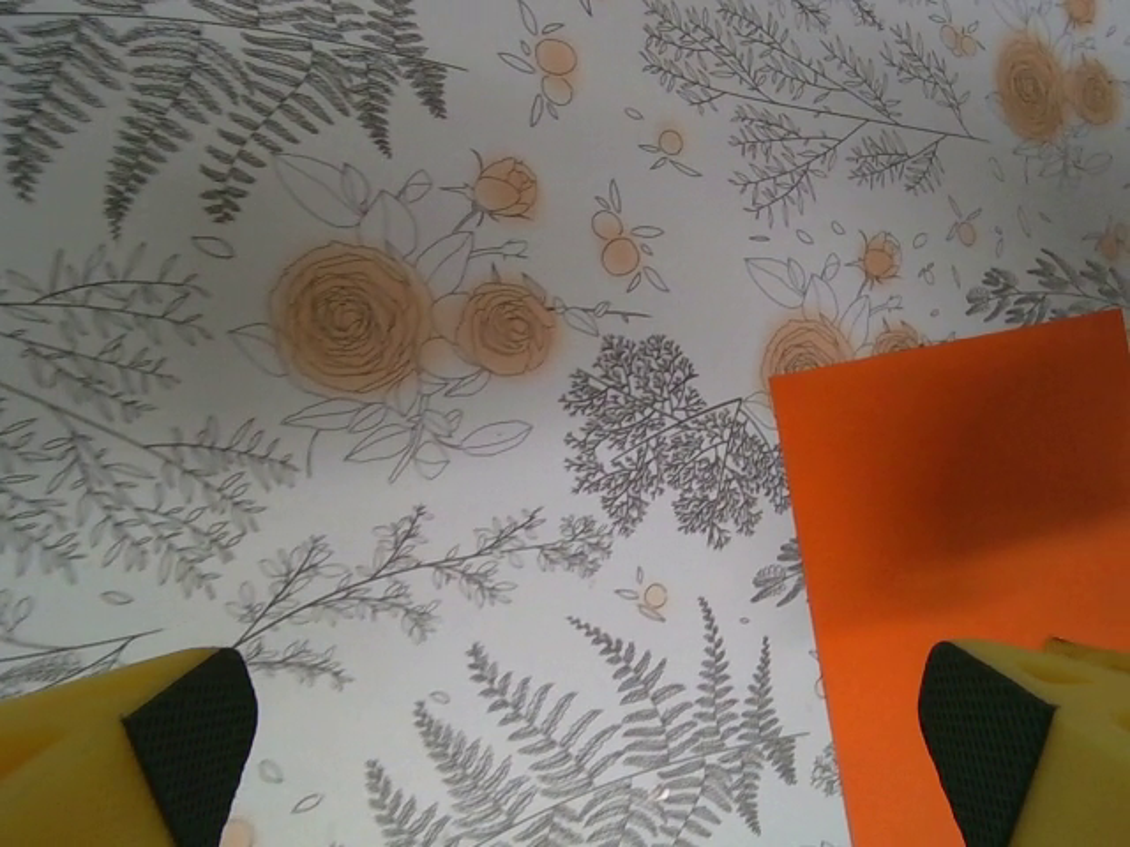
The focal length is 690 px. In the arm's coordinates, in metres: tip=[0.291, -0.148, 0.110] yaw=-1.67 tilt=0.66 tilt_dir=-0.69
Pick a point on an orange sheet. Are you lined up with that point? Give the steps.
Orange sheet: pixel (959, 472)
Where the gripper would land if it went straight down: (436, 584)
Error right in the image ≈ 0.193 m
Error up in the image ≈ 0.028 m
Image right, in the arm's axes = (cos(yaw), sin(yaw)) = (cos(-1.67), sin(-1.67)) = (-0.099, -0.995)
Image up, in the arm's axes = (-sin(yaw), cos(yaw)) = (0.995, -0.099)
Move = error right × image right + error up × image up = 0.193 × (-0.099, -0.995) + 0.028 × (0.995, -0.099) = (0.009, -0.195) m
Goal = tip + move = (0.291, -0.148) + (0.009, -0.195) = (0.300, -0.343) m
Distance to move = √(0.009² + (-0.195)²) = 0.195 m
Lined up (within 0.02 m)? 0.195 ≥ 0.02, so no
